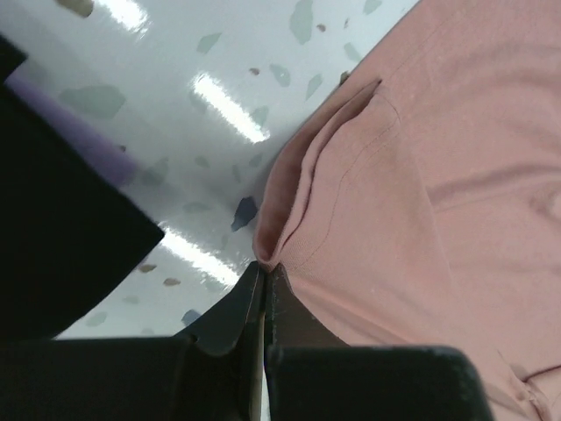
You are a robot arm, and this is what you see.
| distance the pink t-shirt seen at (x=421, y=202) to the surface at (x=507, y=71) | 10 centimeters |
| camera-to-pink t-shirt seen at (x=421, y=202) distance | 23 centimeters |
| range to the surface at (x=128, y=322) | 19 centimeters |
